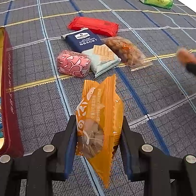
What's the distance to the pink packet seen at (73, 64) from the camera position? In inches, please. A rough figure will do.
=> 9 in.
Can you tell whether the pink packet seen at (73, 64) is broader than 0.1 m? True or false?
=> False.
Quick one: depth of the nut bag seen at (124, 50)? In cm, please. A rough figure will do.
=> 27 cm.
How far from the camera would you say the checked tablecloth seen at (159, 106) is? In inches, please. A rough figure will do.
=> 9 in.
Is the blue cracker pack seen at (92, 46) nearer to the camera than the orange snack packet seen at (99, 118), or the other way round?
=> The orange snack packet.
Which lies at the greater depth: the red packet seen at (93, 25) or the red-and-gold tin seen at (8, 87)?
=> The red packet.
